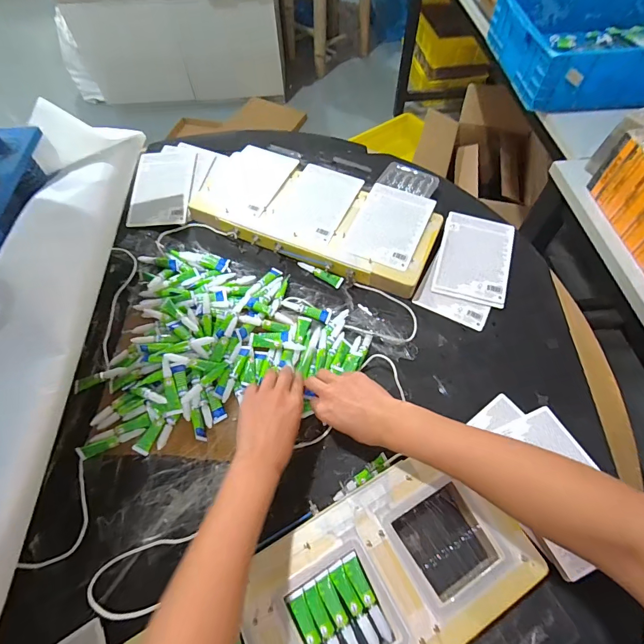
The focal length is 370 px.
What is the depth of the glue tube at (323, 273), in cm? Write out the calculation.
Edge pixels: (296, 263), (343, 282)
True size ≈ 8.5 cm
Size in pixels = √((343 - 296)² + (282 - 263)²) = 51 px
Distance from the camera = focal length × true size / size in pixels = 370 × 8.5 / 51 = 61.7 cm
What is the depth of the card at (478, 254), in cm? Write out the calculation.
Edge pixels: (486, 219), (467, 301)
True size ≈ 14.4 cm
Size in pixels = √((486 - 467)² + (301 - 219)²) = 84 px
Distance from the camera = focal length × true size / size in pixels = 370 × 14.4 / 84 = 63.4 cm
